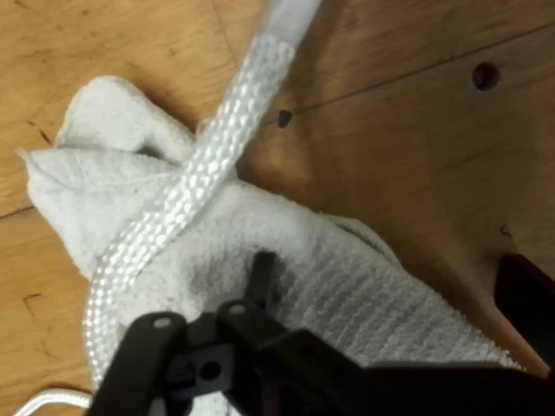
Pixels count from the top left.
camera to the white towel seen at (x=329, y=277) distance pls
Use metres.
0.146
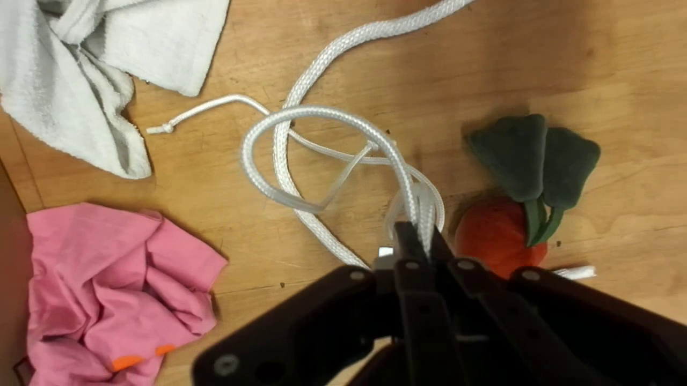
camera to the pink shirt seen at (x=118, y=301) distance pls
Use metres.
0.371
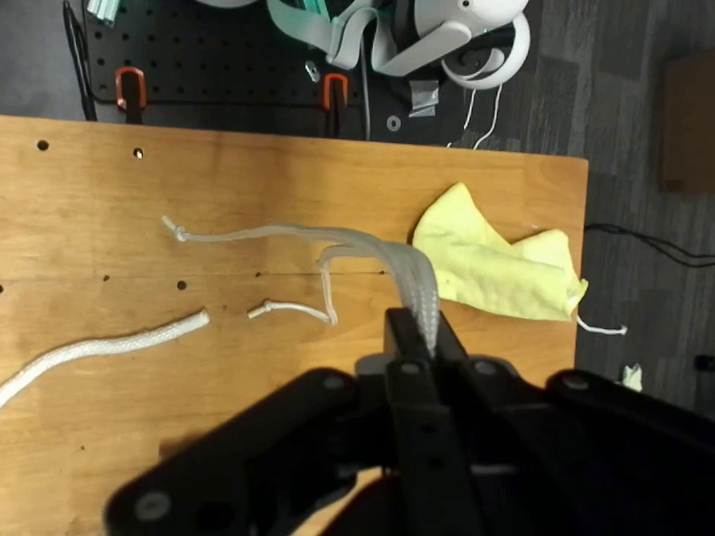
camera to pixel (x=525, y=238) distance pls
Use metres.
0.687
